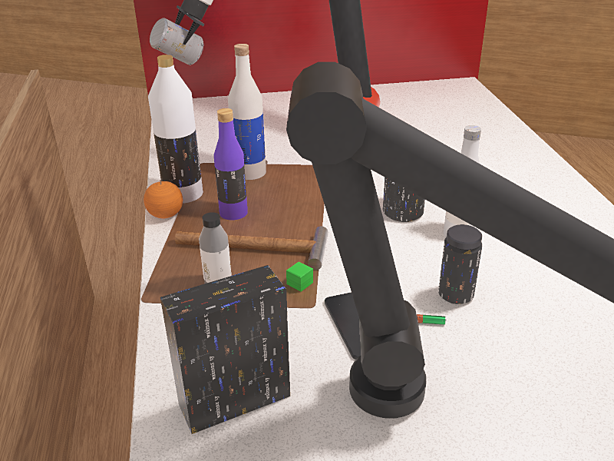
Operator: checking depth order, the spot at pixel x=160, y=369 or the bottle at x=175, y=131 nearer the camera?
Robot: That's the spot at pixel x=160, y=369.
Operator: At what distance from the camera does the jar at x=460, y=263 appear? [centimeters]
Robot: That's 108.7 centimeters.
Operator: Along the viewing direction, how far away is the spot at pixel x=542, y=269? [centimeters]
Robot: The spot at pixel x=542, y=269 sits about 122.1 centimeters away.
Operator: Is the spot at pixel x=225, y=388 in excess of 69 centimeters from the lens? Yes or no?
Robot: Yes.
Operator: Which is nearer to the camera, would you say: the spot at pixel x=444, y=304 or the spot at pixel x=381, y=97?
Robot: The spot at pixel x=444, y=304 is the nearer one.
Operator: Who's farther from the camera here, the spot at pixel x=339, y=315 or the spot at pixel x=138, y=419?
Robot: The spot at pixel x=339, y=315, by depth.
